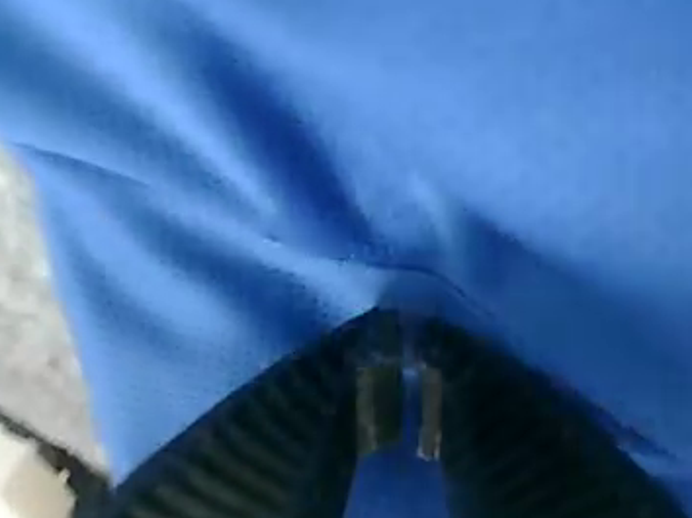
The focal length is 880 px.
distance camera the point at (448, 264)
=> 112 millimetres
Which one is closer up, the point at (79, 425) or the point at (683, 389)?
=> The point at (683, 389)
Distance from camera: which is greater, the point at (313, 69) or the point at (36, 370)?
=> The point at (36, 370)
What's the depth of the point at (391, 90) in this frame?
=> 95 millimetres
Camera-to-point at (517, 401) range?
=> 109 millimetres
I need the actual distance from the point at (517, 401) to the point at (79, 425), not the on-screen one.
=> 123 millimetres
